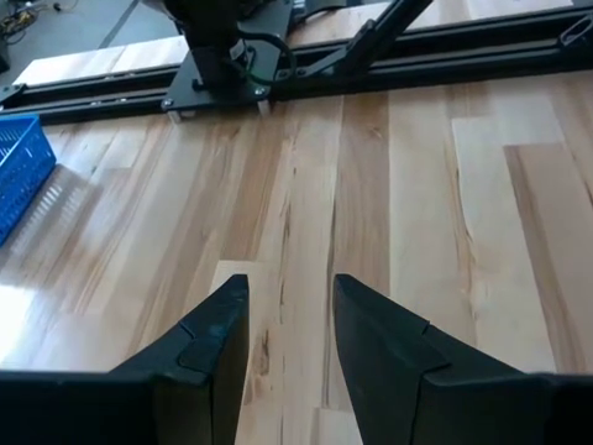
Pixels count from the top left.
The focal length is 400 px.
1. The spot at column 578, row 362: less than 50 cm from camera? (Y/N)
Y
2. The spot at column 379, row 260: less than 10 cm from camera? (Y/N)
N
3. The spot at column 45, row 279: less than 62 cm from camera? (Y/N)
Y
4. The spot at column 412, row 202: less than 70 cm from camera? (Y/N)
Y
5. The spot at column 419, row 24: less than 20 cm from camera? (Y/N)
N
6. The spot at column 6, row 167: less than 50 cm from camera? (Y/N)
Y
